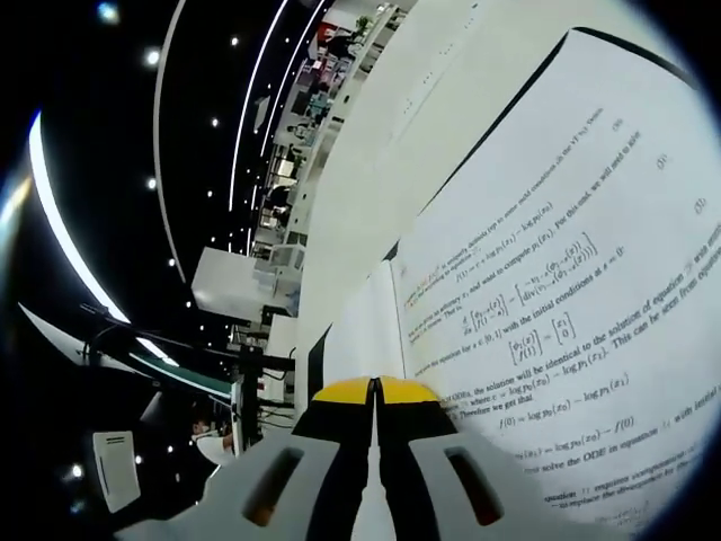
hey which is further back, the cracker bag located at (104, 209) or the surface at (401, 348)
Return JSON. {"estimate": null}
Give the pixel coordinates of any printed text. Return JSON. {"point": [541, 293]}
